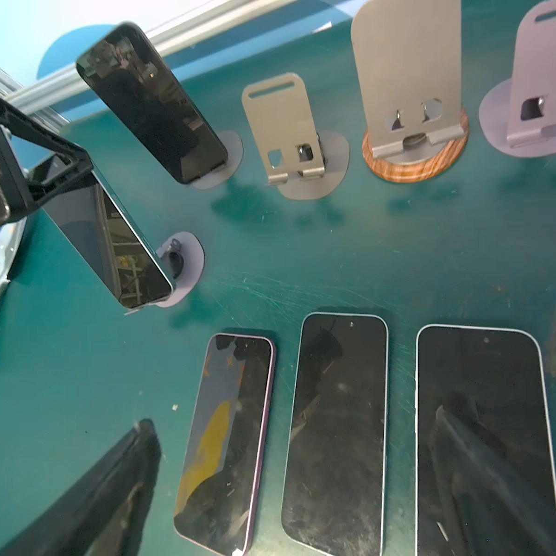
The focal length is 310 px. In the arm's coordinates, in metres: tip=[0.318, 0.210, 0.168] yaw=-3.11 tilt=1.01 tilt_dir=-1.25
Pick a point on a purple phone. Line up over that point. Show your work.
Purple phone: pixel (217, 501)
Going straight down, the gripper lands at: (375, 430)
Gap right in the picture ≈ -0.128 m
Gap up in the picture ≈ -0.045 m
Picture right, in the arm's axes = (cos(yaw), sin(yaw)) = (cos(-3.11), sin(-3.11)) = (-1.000, -0.032)
Picture up, in the arm's axes = (-sin(yaw), cos(yaw)) = (0.032, -1.000)
Move = gap right × picture right + gap up × picture up = -0.128 × (-1.000, -0.032) + (-0.045) × (0.032, -1.000) = (0.127, 0.049) m
New position = tip + move = (0.318, 0.210) + (0.127, 0.049) = (0.445, 0.259) m
Distance to move = √(0.127² + 0.049²) = 0.136 m
Lined up before the move (within 0.02 m)? 0.136 ≥ 0.02, so no
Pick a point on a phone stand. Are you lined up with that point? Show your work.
Phone stand: pixel (547, 109)
Going straight down, the gripper lands at: (375, 430)
Gap right in the picture ≈ 0.149 m
Gap up in the picture ≈ 0.183 m
Picture right, in the arm's axes = (cos(yaw), sin(yaw)) = (cos(-3.11), sin(-3.11)) = (-1.000, -0.032)
Picture up, in the arm's axes = (-sin(yaw), cos(yaw)) = (0.032, -1.000)
Move = gap right × picture right + gap up × picture up = 0.149 × (-1.000, -0.032) + 0.183 × (0.032, -1.000) = (-0.143, -0.188) m
New position = tip + move = (0.318, 0.210) + (-0.143, -0.188) = (0.175, 0.022) m
Distance to move = √((-0.143)² + (-0.188)²) = 0.236 m
Lined up (within 0.02 m)? 0.236 ≥ 0.02, so no
